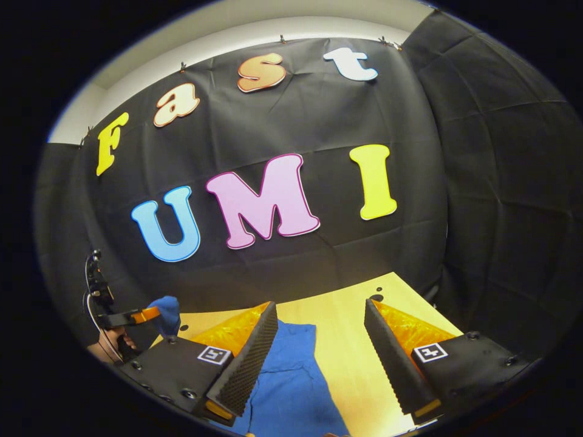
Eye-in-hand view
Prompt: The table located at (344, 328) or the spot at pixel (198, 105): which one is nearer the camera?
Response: The table located at (344, 328).

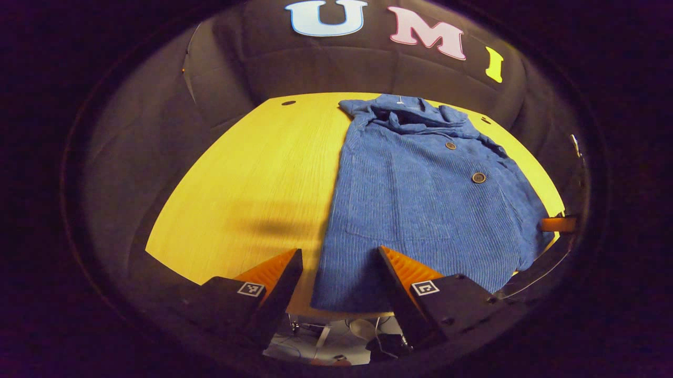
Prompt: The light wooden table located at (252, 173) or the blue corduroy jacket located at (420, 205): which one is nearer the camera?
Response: The blue corduroy jacket.

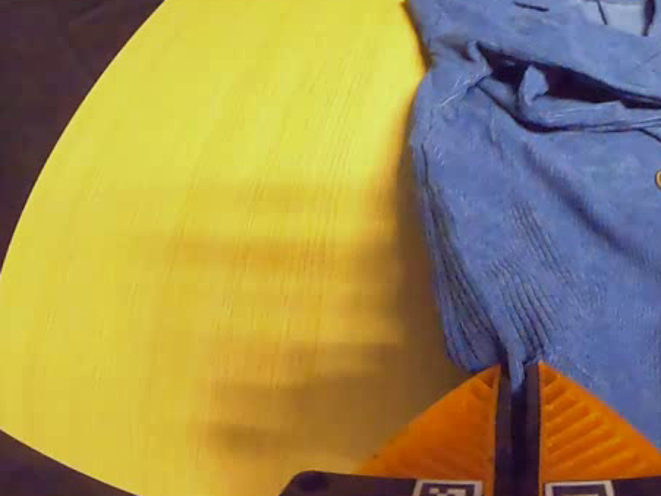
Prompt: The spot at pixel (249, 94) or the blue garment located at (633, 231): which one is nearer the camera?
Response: The blue garment located at (633, 231).

